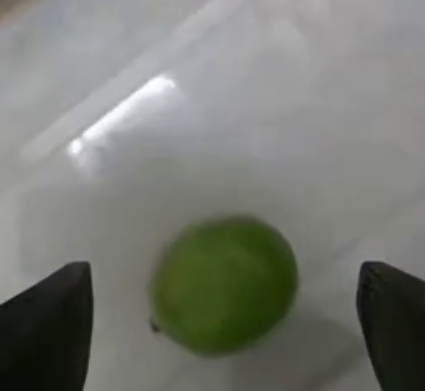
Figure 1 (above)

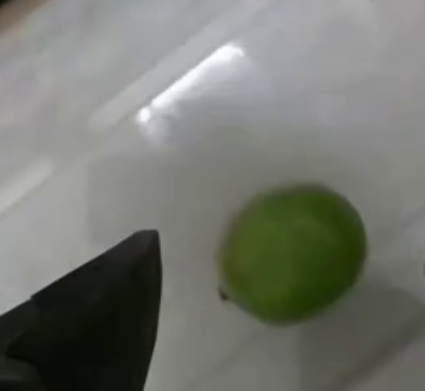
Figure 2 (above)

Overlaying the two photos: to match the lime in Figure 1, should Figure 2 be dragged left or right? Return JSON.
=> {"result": "left"}
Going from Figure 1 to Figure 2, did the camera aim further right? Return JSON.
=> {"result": "no"}
